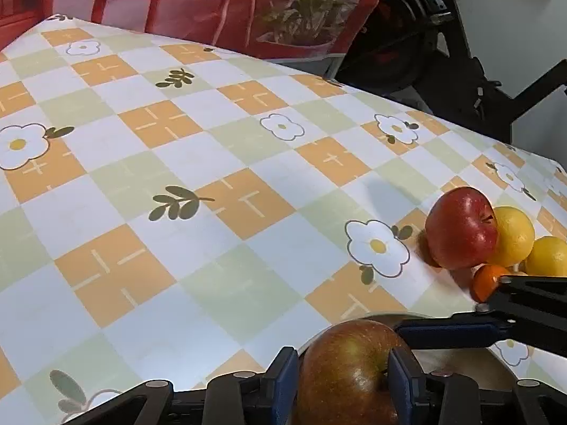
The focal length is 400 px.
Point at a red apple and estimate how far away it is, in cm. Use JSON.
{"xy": [460, 227], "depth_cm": 28.5}
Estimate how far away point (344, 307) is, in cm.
25.6
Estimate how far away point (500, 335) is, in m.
0.188
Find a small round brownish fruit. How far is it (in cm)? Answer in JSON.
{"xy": [343, 409], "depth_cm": 15.0}
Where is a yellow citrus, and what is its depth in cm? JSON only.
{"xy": [552, 257], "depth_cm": 33.0}
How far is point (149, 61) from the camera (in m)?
0.334
